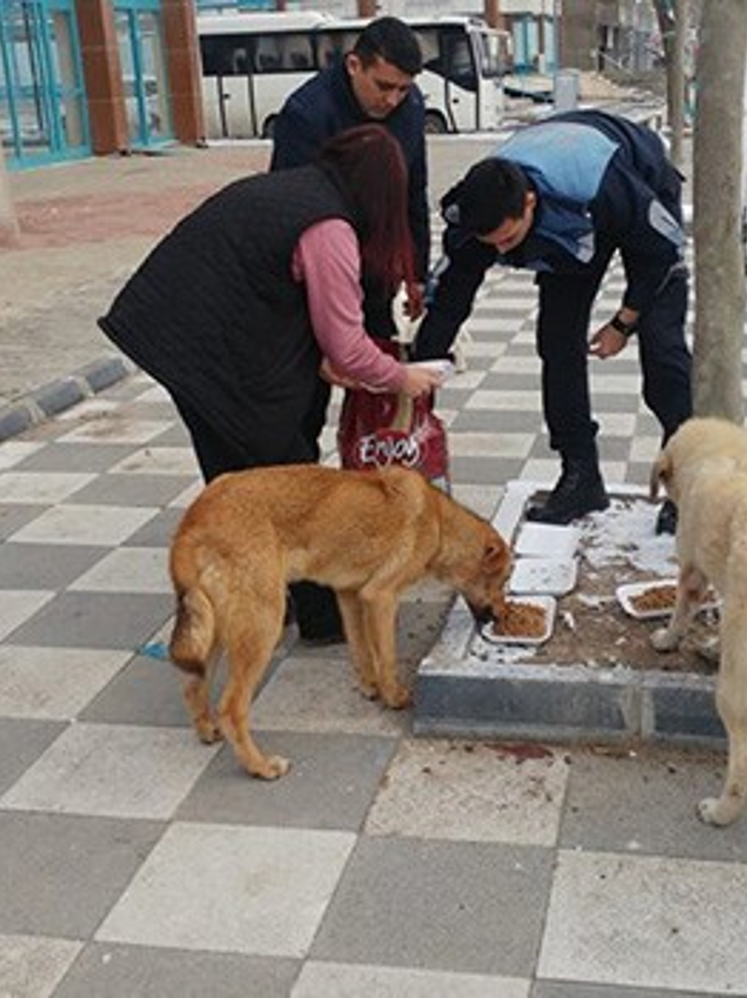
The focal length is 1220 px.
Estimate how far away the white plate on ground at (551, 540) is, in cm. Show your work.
Opposite edges: (515, 537), (580, 544)
Real size ≈ 22.6 cm
Size in the image = sqrt((580 - 515)^2 + (544 - 537)^2) = 65 px
Depth = focal length * real size / size in the image = 1220 * 22.6 / 65 = 424.2 cm
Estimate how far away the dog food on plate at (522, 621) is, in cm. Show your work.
Opposite edges: (482, 627), (553, 627)
Real size ≈ 21.2 cm
Size in the image = 553 - 482 = 71 px
Depth = focal length * real size / size in the image = 1220 * 21.2 / 71 = 364.3 cm
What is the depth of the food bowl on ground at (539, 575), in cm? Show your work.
Opposite edges: (510, 575), (578, 578)
Real size ≈ 22.1 cm
Size in the image = sqrt((578 - 510)^2 + (578 - 575)^2) = 68 px
Depth = focal length * real size / size in the image = 1220 * 22.1 / 68 = 396.5 cm
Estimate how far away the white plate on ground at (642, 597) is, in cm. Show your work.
Opposite edges: (615, 599), (677, 594)
Real size ≈ 19.6 cm
Size in the image = sqrt((677 - 615)^2 + (599 - 594)^2) = 62 px
Depth = focal length * real size / size in the image = 1220 * 19.6 / 62 = 385.7 cm
